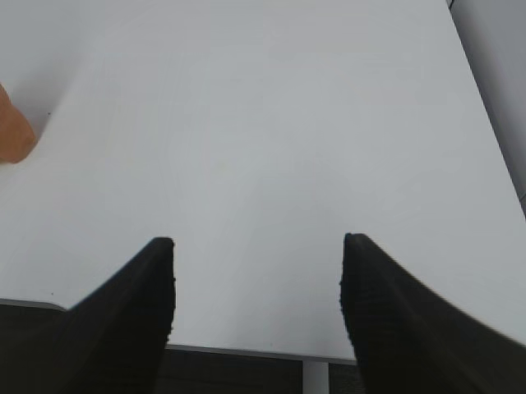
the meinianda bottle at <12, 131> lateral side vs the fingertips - left
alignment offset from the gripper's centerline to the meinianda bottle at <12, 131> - left 10 in, down 2 in
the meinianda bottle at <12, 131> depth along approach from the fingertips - 12 in
